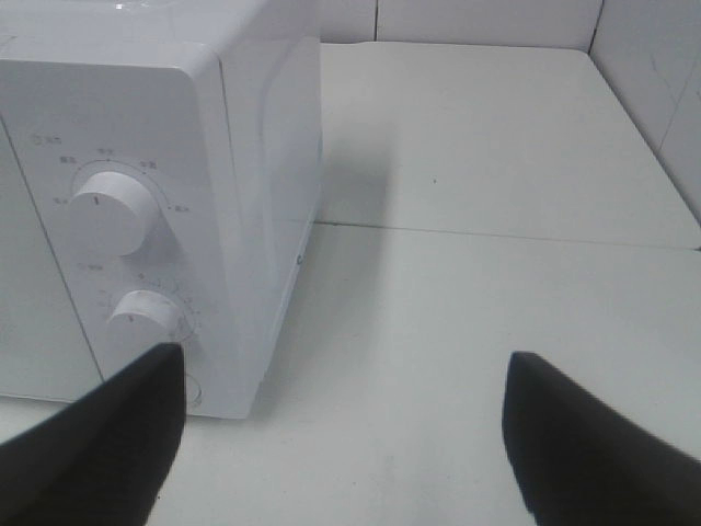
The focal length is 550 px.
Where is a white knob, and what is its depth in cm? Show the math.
Pixel: (113, 208)
Edges: (89, 247), (134, 179)
Size in the image = √((134 − 89)² + (247 − 179)²) = 82 px
True size ≈ 4.0 cm
Depth = focal length × true size / size in the image = 550 × 4.0 / 82 = 26.8 cm
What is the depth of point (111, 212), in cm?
24.8
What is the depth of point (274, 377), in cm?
40.4
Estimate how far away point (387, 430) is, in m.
0.37
